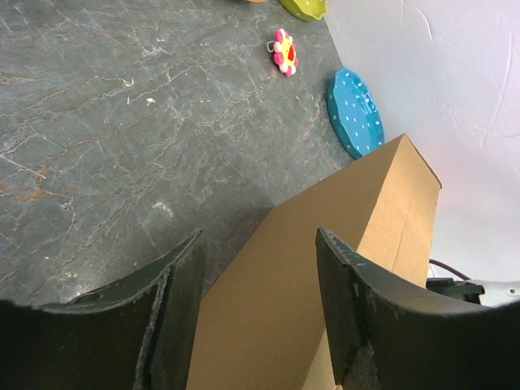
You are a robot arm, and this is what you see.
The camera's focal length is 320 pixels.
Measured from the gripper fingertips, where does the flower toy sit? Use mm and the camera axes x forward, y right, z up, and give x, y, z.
[324, 32, 239]
